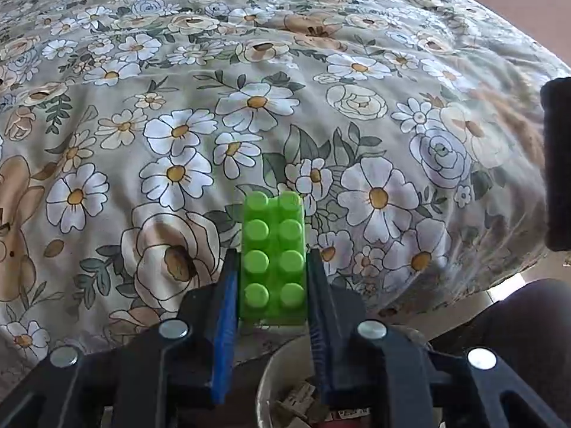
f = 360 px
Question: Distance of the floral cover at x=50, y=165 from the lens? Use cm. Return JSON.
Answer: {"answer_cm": 31.7}

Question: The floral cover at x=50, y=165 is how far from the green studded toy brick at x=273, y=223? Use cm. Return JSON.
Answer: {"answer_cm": 30.3}

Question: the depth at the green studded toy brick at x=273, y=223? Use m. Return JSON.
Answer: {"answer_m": 0.120}

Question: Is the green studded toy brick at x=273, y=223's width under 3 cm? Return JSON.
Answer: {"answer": true}

